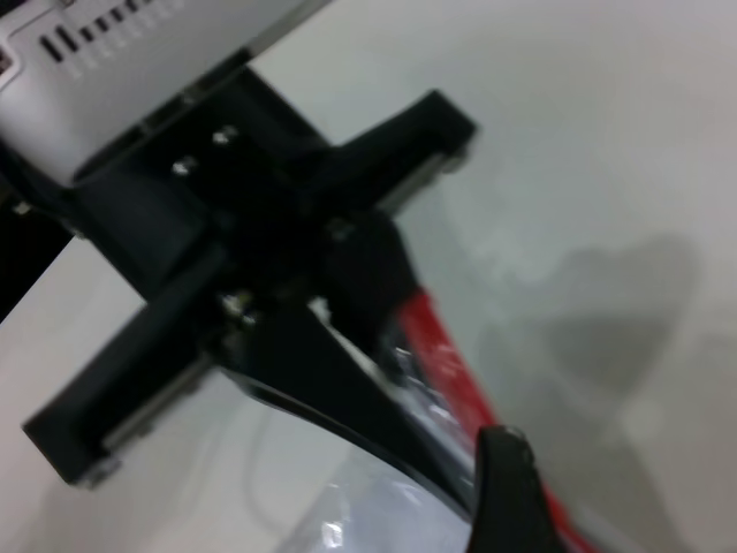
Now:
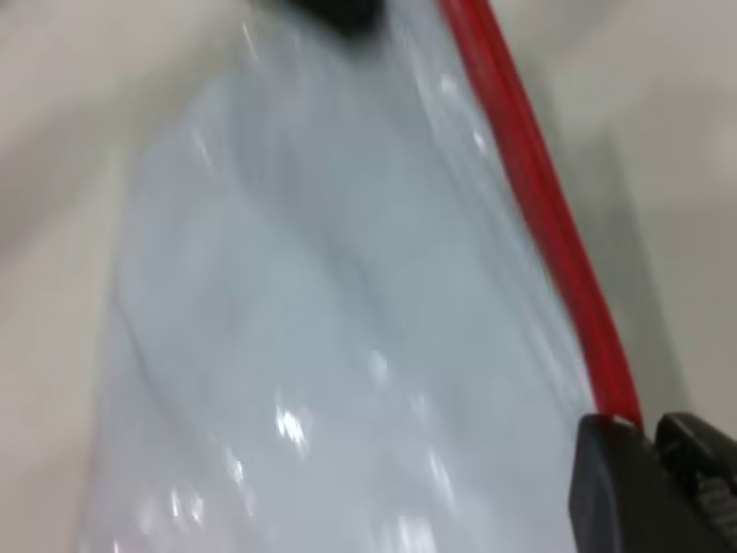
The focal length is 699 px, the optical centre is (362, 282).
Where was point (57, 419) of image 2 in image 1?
out of view
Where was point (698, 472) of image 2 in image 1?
on the gripper
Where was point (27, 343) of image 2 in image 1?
out of view
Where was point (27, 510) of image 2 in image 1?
out of view
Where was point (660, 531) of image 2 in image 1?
on the gripper
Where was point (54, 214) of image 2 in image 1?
[168, 507]
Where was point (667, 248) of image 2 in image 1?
out of view
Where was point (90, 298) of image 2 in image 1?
out of view
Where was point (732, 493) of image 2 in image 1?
on the gripper
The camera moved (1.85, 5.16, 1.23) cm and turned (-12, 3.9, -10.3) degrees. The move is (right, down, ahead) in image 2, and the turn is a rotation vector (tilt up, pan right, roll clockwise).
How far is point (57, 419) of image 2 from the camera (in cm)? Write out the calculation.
In image 1: out of view, so can't triangulate
Depth by eye: about 28.1 cm
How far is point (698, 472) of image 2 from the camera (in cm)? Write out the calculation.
In image 1: it moves with the camera, so can't triangulate
Depth by eye: about 10.4 cm
